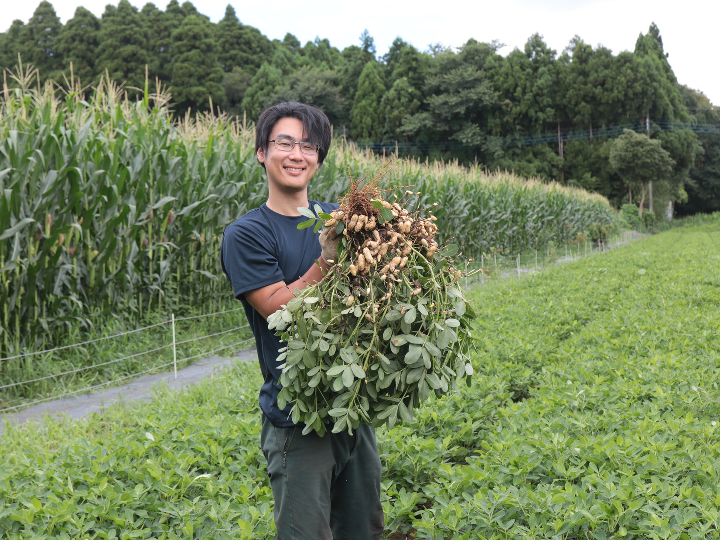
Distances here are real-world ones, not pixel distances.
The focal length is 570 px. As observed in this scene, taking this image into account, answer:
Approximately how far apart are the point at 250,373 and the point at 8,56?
48.9 metres

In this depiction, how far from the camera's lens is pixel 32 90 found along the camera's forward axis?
6.62m

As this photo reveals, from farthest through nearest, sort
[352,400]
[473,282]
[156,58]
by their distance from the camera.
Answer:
[156,58] > [473,282] > [352,400]

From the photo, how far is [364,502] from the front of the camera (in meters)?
2.09

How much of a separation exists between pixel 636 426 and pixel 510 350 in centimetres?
217

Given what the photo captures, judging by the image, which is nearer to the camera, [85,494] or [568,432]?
[85,494]

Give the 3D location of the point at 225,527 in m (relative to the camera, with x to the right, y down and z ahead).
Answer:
(-0.63, 1.22, 2.69)

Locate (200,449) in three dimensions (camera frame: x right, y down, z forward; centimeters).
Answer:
(-99, 112, 354)

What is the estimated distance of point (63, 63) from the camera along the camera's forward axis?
4367cm

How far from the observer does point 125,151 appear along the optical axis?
268 inches

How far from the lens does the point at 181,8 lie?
55614 mm

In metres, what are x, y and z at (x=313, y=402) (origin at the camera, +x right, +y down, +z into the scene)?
(-0.15, 0.42, 1.81)

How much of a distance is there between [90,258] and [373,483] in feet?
17.2

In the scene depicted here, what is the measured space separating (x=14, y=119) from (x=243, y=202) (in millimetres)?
3298

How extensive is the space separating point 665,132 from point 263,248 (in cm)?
5385

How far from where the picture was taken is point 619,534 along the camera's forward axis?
241cm

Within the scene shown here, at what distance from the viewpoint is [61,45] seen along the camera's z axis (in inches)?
1773

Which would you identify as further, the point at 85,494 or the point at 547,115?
the point at 547,115

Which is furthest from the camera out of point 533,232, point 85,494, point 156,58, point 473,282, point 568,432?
point 156,58

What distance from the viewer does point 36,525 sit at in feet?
8.92

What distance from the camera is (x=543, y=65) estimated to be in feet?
177

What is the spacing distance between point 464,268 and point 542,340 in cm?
456

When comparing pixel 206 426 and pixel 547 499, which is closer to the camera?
pixel 547 499
